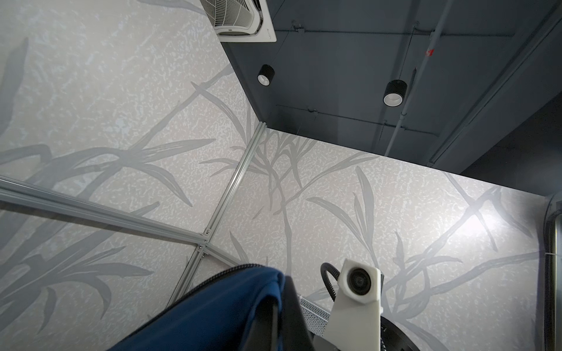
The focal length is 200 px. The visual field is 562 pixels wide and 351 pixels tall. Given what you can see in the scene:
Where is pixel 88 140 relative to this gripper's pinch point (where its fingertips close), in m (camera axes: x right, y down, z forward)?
(-0.399, -0.118, 0.317)

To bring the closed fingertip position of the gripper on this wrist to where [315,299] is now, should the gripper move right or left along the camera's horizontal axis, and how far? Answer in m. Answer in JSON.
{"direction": "right", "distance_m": 0.118}

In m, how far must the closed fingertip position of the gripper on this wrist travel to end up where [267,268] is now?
0.01

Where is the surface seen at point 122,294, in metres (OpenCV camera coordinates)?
(-0.457, 0.325, 0.571)

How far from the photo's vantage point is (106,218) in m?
0.44

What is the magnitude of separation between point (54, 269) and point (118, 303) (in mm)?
216

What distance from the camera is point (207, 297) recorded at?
8.1 cm

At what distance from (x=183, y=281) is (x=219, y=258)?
164 millimetres

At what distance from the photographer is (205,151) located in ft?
2.32

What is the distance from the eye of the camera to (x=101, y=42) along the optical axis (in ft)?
1.27

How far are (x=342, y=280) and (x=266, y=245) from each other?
608mm

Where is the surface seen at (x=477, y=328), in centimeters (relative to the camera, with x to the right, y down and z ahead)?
(54.2, 39.3, 53.9)

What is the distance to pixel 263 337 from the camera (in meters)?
0.06

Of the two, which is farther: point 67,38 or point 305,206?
point 305,206

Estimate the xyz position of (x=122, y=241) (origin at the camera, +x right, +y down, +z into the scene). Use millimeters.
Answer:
(-424, 167, 530)

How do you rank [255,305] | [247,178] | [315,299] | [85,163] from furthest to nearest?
[247,178] → [315,299] → [85,163] → [255,305]

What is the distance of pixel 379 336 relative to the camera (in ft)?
0.56

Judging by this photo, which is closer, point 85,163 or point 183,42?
point 85,163

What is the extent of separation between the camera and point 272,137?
3.116 ft

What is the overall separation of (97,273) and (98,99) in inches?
15.71

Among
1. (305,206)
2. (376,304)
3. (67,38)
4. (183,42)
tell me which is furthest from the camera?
(305,206)

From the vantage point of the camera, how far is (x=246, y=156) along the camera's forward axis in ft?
3.01

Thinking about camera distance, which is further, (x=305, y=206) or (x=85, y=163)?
(x=305, y=206)

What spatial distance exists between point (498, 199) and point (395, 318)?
1.619ft

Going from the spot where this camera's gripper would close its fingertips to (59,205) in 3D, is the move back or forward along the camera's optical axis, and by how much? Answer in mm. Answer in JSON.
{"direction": "forward", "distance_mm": 274}

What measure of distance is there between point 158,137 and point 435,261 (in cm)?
89.6

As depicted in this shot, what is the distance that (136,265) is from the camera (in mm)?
585
